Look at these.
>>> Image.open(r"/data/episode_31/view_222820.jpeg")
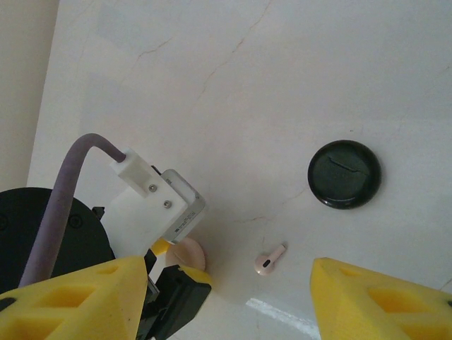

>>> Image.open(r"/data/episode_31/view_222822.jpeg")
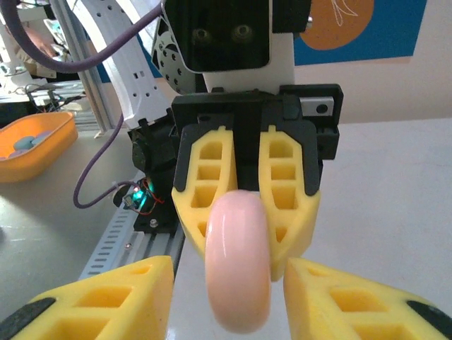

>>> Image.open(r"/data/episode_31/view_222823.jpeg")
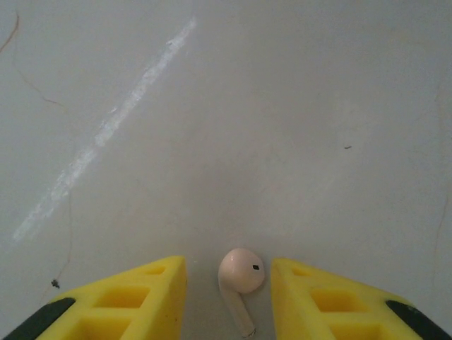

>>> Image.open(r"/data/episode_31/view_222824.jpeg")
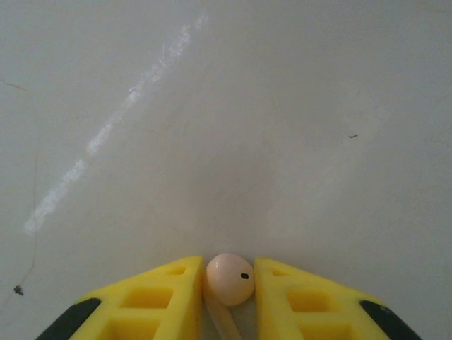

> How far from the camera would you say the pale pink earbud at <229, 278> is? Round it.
about 0.08m
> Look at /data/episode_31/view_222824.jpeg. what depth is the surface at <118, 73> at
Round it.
about 0.10m
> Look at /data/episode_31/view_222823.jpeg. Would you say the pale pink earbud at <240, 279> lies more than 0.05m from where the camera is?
yes
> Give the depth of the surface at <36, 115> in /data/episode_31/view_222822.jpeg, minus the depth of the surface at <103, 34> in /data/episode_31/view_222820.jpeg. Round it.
0.24m
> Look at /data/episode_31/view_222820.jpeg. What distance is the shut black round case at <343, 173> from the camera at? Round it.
about 0.19m
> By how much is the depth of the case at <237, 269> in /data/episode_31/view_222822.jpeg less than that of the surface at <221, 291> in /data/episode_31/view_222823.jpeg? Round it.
0.03m
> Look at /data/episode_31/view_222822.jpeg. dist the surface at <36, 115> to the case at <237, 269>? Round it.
about 0.85m
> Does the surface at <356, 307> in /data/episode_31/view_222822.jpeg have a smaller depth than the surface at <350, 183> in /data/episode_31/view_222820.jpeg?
yes
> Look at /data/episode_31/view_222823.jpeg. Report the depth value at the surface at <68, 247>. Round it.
about 0.11m
